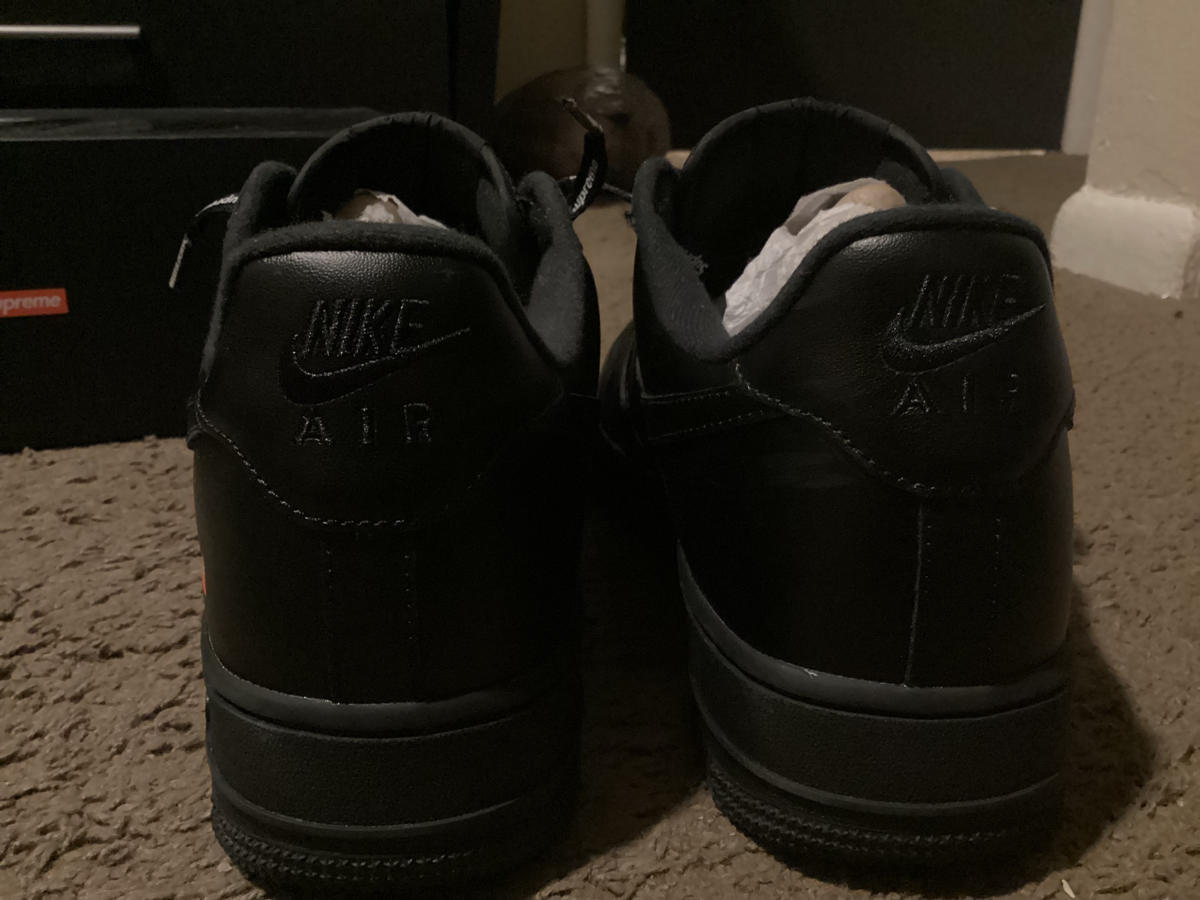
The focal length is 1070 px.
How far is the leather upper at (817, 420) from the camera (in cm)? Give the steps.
Opposite edges: (835, 105), (835, 676)
Physical span ≈ 17.3 cm
Apparent span = 676 - 105 = 571 px
Depth = focal length · physical span / apparent span = 1070 · 17.3 / 571 = 32.4 cm
